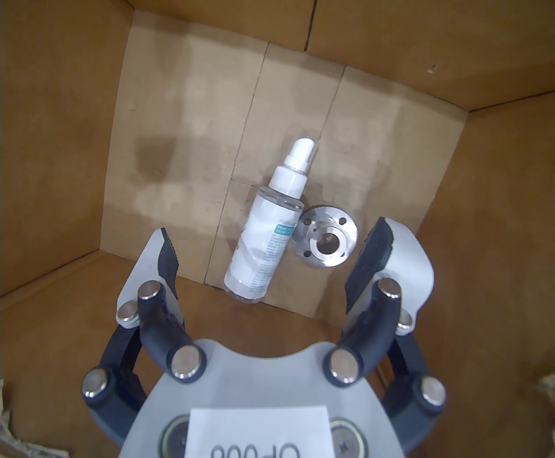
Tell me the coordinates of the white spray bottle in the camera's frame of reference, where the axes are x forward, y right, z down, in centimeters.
15.1, 0.0, 0.5
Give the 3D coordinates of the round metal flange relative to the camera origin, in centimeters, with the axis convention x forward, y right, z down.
17.7, 4.9, 1.6
